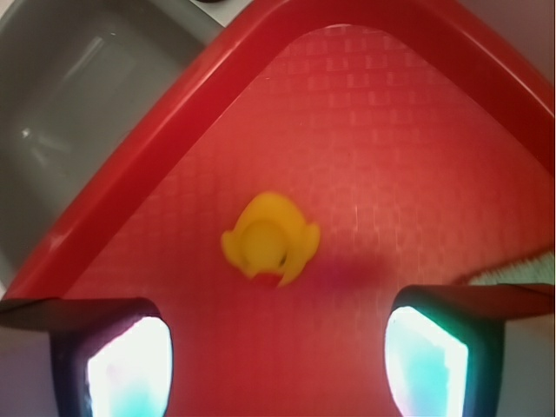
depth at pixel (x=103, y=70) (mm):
201
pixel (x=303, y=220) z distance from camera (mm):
115
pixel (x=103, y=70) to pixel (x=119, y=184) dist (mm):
134
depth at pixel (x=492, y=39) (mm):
100
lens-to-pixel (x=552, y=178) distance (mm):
108
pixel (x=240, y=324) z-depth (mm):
121
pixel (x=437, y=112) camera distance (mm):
116
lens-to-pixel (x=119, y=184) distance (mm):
121
